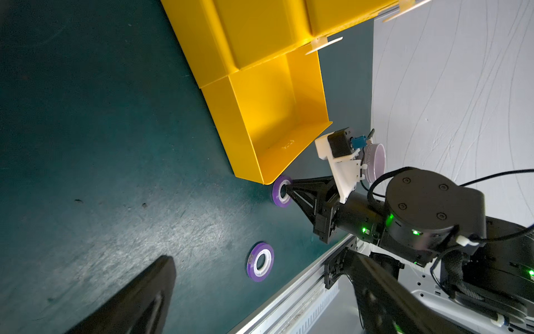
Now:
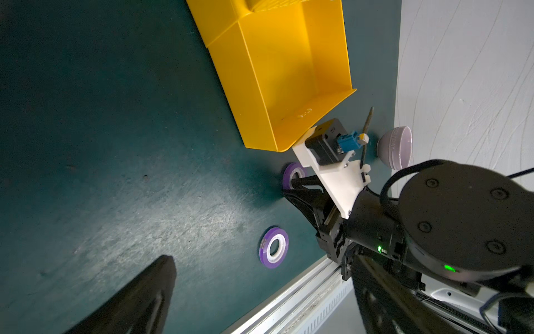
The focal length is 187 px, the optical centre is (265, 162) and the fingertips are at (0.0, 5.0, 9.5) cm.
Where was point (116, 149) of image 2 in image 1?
[119, 181]
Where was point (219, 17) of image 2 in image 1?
[212, 68]
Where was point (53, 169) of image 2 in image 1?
[63, 204]
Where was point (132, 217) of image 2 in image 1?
[131, 242]
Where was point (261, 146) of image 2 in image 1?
[249, 177]
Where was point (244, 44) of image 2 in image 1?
[233, 93]
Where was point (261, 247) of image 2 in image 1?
[248, 263]
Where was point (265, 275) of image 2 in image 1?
[252, 289]
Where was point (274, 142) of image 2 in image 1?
[260, 174]
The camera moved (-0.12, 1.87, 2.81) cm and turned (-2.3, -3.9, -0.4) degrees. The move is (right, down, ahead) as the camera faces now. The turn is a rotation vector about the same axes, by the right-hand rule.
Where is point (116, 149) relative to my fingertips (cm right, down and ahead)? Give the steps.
Same point in image 1: (119, 181)
Lens distortion: small, but non-square pixels can throw off triangulation
Estimated depth ≈ 15.0 cm
Right of the camera = (x - centre x) × depth / focal length = (116 - 265) × 15.0 / 187 = -12.0 cm
Down from the camera = (y - centre y) × depth / focal length = (149 - 162) × 15.0 / 187 = -1.0 cm
From the fingertips = (right, down, depth) - fingertips = (-12.0, -1.0, 15.0) - (0.0, 5.0, 9.5) = (-12.0, -6.0, 5.5) cm
Between the fingers? no
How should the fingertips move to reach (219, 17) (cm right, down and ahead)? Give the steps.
Same point in image 1: (212, 68)
Lens distortion: small
Without the rotation = (212, 68) rotated by (2.3, 3.9, 0.4) degrees = (225, 60)
Disparity in y = 60 - 17 = 43 px
Pixels from centre = 60 - 162 = -102 px
Depth = (focal length × move down - pixels from centre × move ahead) / disparity = (187 × 1.87 - (-102) × 2.81) / 43 = (349.69 - (-286.62)) / 43 = 636.31 / 43 = 14.8 cm
Right of the camera ≈ -3.7 cm
Down from the camera ≈ -10.7 cm
From the fingertips = (right, down, depth) - fingertips = (-3.7, -10.7, 14.8) - (0.0, 5.0, 9.5) = (-3.7, -15.7, 5.3) cm
Between the fingers? no
